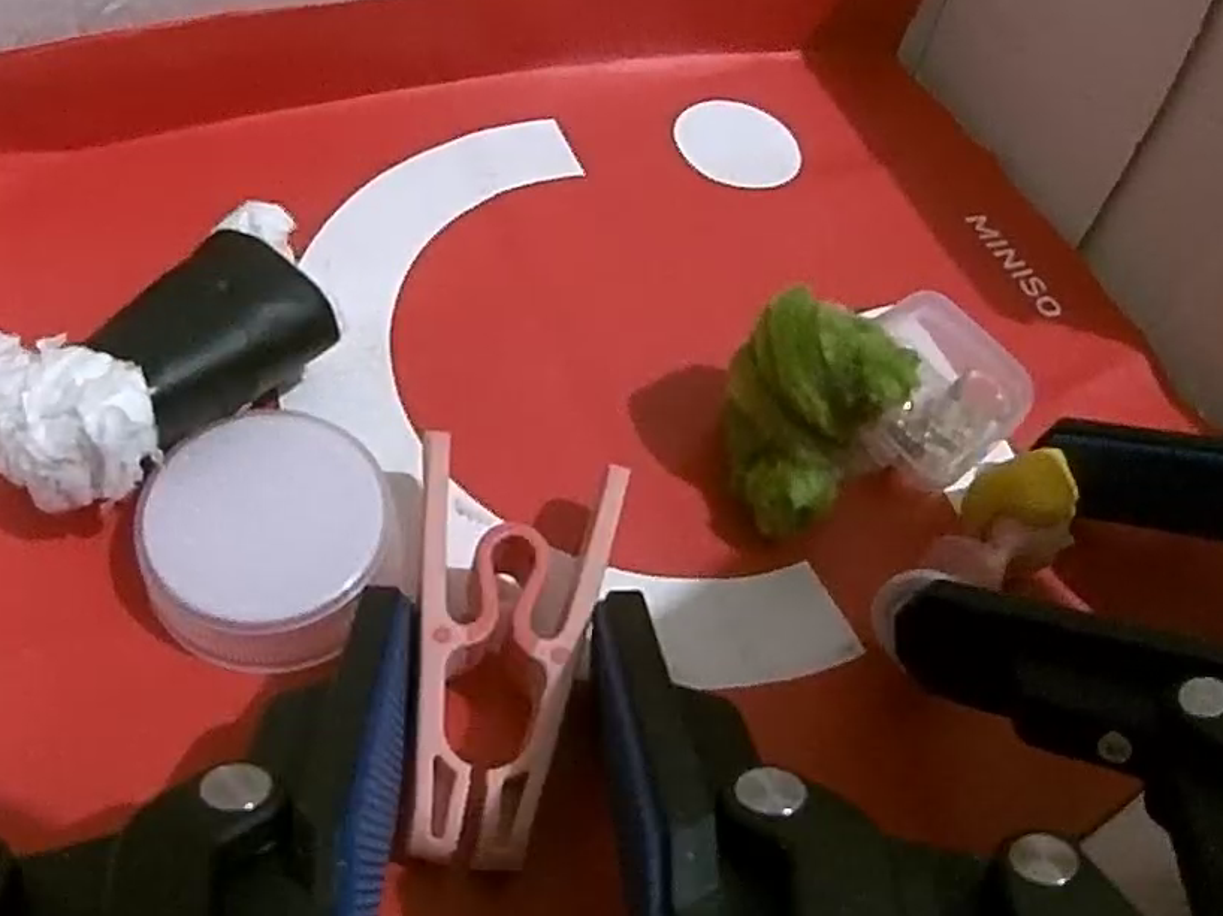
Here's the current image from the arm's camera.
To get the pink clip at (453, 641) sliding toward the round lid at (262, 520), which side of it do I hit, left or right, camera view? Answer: right
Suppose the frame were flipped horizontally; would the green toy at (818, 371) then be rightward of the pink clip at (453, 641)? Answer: no
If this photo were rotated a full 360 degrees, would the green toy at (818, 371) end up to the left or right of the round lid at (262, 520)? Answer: right
